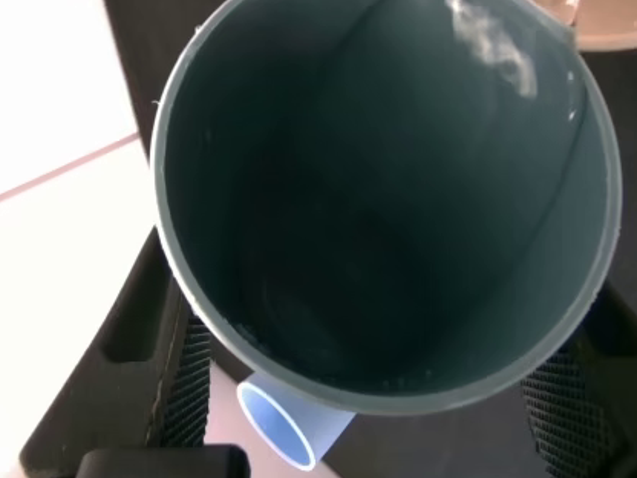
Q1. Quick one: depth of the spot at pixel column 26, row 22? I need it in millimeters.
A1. 389

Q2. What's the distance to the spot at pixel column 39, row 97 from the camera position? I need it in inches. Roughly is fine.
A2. 17

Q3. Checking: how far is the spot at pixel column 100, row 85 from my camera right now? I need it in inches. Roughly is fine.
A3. 18

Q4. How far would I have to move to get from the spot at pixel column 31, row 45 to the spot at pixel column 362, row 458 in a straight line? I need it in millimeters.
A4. 517

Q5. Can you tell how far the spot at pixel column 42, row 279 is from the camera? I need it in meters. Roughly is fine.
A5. 0.52

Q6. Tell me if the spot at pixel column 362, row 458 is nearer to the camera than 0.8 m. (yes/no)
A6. yes

